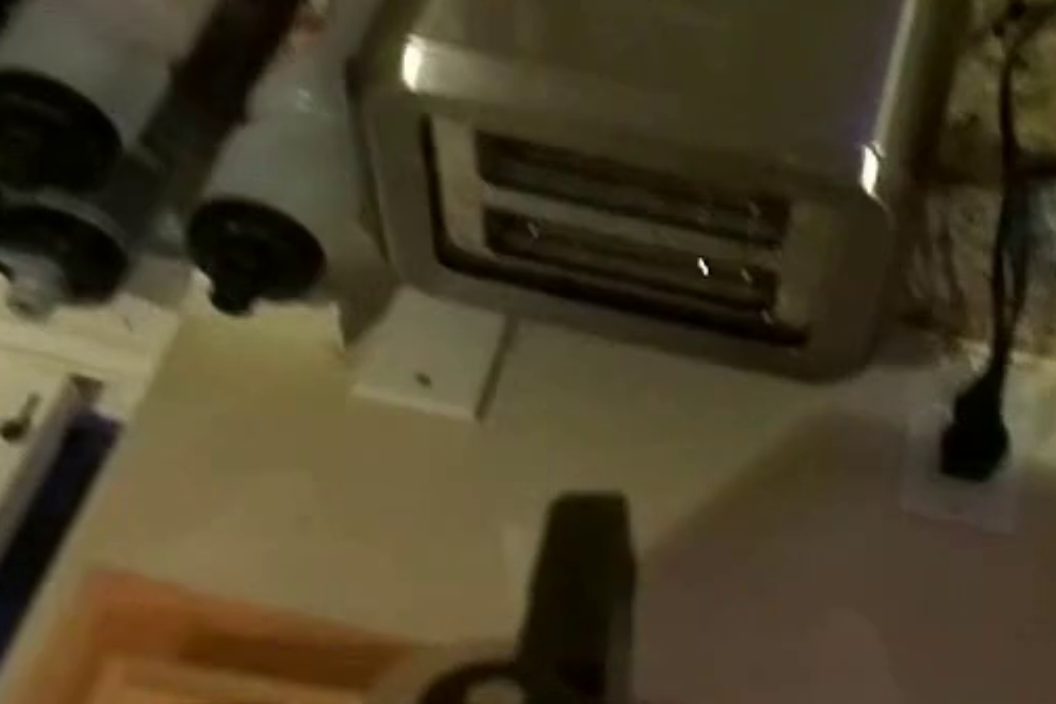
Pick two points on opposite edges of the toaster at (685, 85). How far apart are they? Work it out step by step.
True size ≈ 24.8 cm
Edges: (377, 15), (930, 141)
Size in the image = sqrt((930 - 377)^2 + (141 - 15)^2) = 567 px
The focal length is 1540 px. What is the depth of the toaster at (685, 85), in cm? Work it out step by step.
Depth = focal length * true size / size in the image = 1540 * 24.8 / 567 = 67.4 cm
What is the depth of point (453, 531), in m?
0.80
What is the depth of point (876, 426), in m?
0.86
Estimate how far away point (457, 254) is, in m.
0.77
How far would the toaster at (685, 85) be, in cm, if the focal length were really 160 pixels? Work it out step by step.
Depth = focal length * true size / size in the image = 160 * 24.8 / 567 = 7.0 cm
